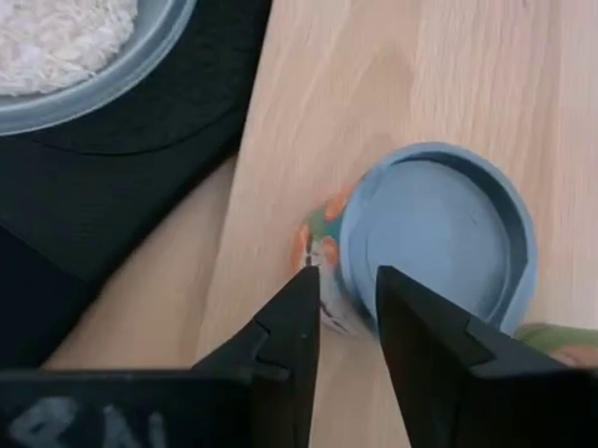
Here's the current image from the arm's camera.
(1) What is the direct line distance between the surface at x=541, y=125 and the surface at x=146, y=37?
Solution: 0.193 m
(2) Tell me: the surface at x=146, y=37 or the surface at x=304, y=378, which is nearer the camera?
Solution: The surface at x=304, y=378
(3) In this picture, how far from the camera is the surface at x=185, y=268?
Solution: 0.196 m
(4) how far apart the surface at x=427, y=219 and the surface at x=304, y=378
Solution: 0.070 m
(5) How far off is the surface at x=137, y=274 from whoever took this picture?
Solution: 0.190 m
